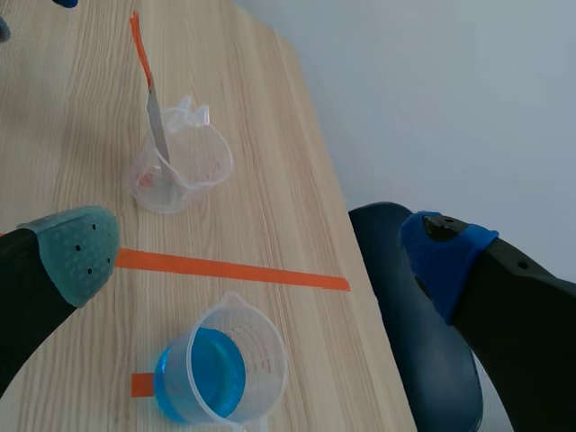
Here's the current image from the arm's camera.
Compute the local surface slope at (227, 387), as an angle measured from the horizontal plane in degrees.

48 deg

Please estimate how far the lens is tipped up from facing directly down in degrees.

53 deg

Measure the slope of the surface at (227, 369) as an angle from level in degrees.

44 deg

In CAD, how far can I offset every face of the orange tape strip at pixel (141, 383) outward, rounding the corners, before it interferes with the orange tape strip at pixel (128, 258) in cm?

9.6cm

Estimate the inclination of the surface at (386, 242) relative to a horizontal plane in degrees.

67 deg

